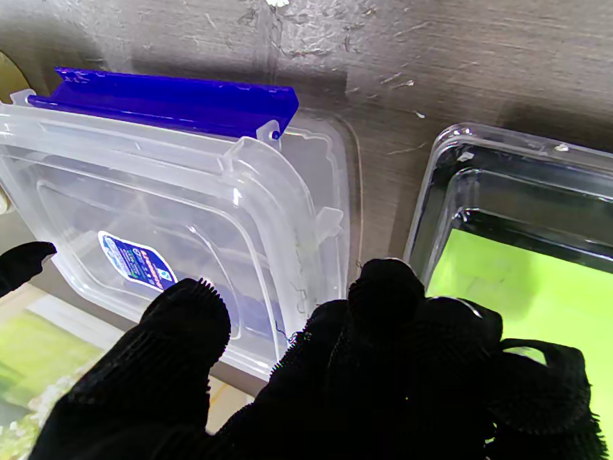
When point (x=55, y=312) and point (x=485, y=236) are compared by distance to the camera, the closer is point (x=485, y=236).
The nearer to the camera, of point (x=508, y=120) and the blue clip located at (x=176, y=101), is point (x=508, y=120).
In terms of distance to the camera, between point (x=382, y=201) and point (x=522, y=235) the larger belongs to point (x=382, y=201).
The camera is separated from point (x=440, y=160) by 130mm.
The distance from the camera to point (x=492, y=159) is 123mm.
